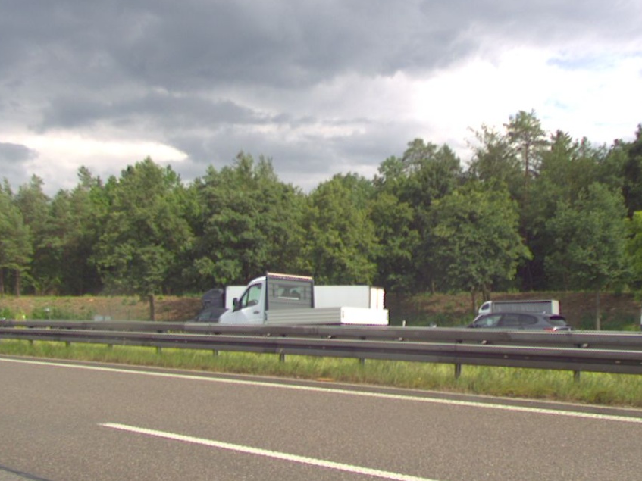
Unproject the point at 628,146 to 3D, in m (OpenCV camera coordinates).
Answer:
(29.91, -8.78, 74.18)

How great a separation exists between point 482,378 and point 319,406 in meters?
2.91

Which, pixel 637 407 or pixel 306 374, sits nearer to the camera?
pixel 637 407

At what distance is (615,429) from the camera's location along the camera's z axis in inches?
355

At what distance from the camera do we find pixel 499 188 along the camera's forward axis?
2692 inches

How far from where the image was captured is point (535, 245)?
257 ft

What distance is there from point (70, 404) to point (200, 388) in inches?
90.8

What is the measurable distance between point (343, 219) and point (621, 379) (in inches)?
2293

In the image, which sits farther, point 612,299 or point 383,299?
point 612,299

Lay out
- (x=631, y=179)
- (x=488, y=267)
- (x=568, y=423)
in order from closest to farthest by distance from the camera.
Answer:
1. (x=568, y=423)
2. (x=488, y=267)
3. (x=631, y=179)

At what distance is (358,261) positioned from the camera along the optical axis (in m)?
66.5

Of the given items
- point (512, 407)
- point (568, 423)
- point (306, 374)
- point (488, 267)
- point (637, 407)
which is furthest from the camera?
point (488, 267)

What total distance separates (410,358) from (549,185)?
2604 inches

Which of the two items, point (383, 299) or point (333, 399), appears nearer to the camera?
point (333, 399)

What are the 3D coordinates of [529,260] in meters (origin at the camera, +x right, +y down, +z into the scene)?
(18.60, 1.74, 67.40)

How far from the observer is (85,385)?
1328 centimetres

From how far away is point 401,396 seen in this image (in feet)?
38.2

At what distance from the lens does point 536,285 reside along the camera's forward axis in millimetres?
79734

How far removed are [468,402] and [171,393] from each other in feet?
15.2

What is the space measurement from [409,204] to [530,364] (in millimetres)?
64065

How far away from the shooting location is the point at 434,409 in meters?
9.70

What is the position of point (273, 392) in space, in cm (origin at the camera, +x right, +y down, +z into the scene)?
(-75, 234, 1183)

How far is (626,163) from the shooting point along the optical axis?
2571 inches
